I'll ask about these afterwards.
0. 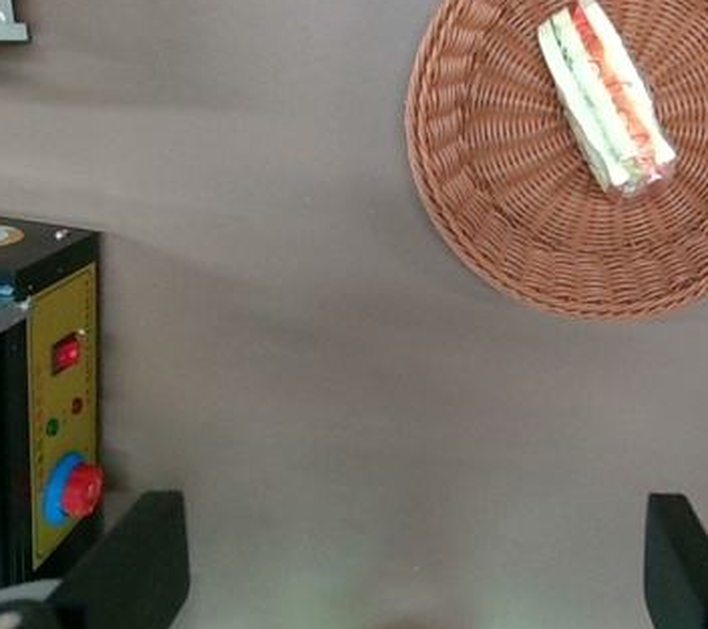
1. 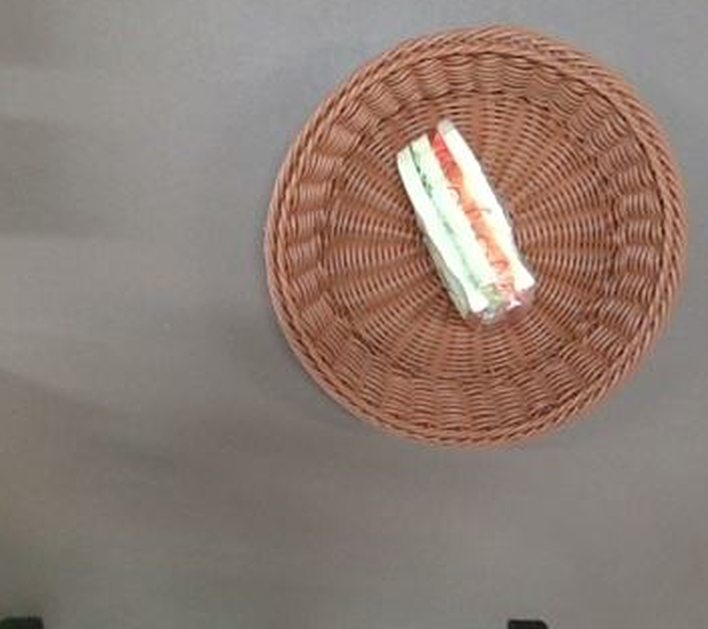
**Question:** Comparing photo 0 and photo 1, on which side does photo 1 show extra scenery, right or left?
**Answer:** Right.

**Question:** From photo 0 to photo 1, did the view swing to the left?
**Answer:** No.

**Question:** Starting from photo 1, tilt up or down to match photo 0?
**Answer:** Down.

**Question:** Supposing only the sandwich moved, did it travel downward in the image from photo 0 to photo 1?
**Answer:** Yes.

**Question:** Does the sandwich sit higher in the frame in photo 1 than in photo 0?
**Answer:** No.

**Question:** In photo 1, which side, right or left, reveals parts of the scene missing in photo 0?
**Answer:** Right.

